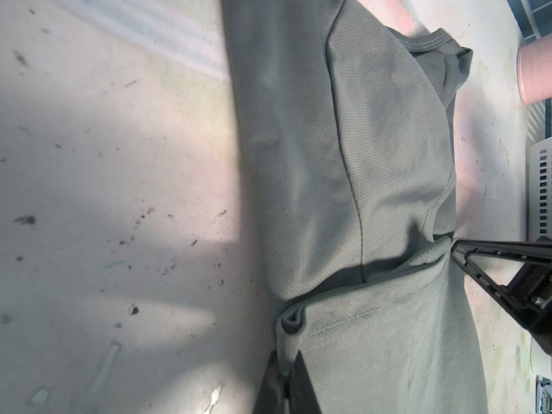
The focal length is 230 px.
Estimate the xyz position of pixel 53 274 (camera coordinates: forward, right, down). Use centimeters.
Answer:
(7.6, -7.1, 2.0)

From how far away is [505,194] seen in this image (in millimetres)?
338

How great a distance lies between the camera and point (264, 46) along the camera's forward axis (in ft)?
0.372

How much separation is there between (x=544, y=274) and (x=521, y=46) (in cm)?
45.4

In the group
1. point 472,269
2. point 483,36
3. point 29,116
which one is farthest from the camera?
point 483,36

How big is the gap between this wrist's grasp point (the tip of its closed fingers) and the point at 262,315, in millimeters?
25

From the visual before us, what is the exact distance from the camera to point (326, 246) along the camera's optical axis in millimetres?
114

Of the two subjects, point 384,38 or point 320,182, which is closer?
point 320,182

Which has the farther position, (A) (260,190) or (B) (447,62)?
(B) (447,62)

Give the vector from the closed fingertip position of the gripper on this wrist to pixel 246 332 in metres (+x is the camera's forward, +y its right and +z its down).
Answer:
(0.017, -0.017, -0.002)

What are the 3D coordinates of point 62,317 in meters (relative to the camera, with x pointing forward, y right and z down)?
(0.075, -0.070, 0.034)

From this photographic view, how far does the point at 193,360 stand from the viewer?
94 millimetres

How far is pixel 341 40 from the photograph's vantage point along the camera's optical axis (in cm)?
12.9

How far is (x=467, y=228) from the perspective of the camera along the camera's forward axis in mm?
257

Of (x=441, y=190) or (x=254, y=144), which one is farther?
(x=441, y=190)

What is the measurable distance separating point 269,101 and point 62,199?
85mm

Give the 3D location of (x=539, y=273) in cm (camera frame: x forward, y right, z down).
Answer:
(16.1, 19.5, 4.6)

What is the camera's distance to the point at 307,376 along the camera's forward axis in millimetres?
72

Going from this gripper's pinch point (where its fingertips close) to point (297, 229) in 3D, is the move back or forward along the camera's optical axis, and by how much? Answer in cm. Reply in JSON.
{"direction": "forward", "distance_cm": 1.9}

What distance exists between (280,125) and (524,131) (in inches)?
21.50

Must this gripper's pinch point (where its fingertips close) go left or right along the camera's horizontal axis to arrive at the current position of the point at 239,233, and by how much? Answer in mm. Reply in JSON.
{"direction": "left", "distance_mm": 20}

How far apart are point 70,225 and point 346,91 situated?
13.2 centimetres

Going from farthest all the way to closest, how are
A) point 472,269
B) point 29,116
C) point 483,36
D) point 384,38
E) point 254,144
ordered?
1. point 483,36
2. point 472,269
3. point 384,38
4. point 254,144
5. point 29,116

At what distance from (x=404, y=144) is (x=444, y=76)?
4.33 inches

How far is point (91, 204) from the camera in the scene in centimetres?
8.2

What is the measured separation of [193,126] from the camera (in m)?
0.102

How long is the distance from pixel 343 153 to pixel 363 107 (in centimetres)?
3.0
